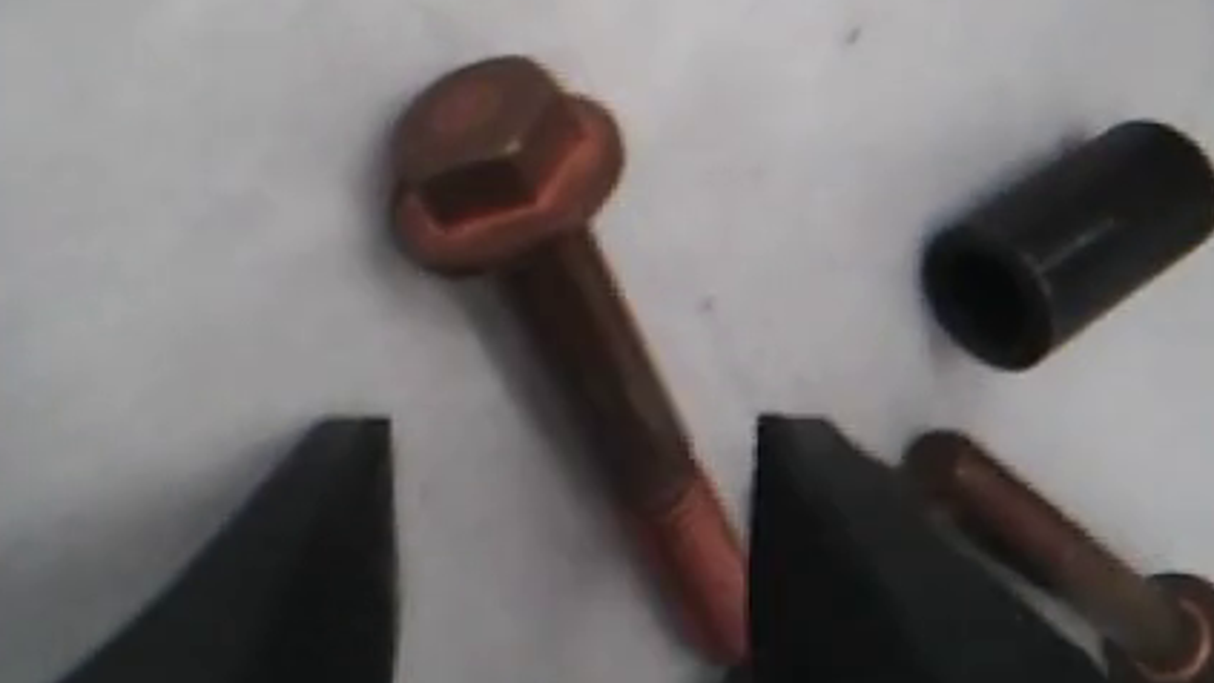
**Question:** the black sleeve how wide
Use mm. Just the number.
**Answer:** 16

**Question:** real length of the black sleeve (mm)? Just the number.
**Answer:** 36

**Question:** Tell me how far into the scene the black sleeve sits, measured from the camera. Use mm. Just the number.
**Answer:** 145

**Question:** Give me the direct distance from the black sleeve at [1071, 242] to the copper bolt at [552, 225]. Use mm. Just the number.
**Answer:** 66

